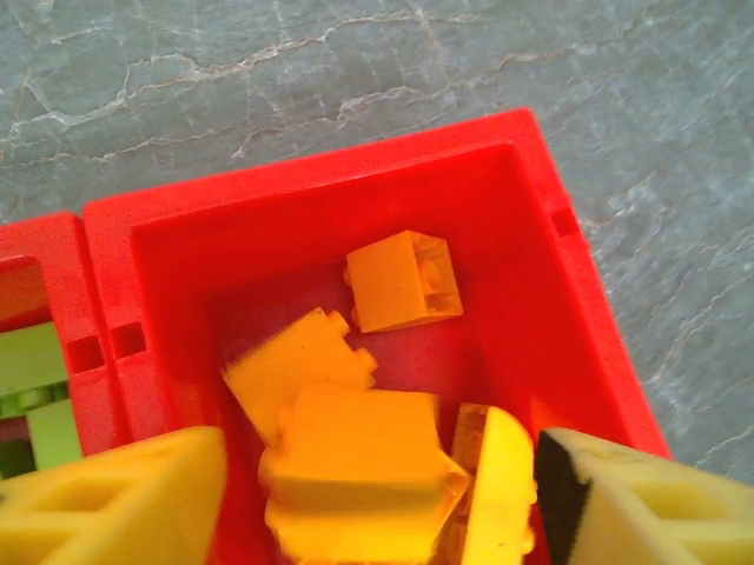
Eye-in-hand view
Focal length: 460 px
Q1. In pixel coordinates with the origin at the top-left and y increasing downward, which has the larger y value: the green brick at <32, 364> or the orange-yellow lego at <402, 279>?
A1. the green brick

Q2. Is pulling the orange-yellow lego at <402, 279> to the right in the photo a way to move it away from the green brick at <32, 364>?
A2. yes

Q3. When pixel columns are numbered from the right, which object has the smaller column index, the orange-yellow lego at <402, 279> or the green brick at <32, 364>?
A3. the orange-yellow lego

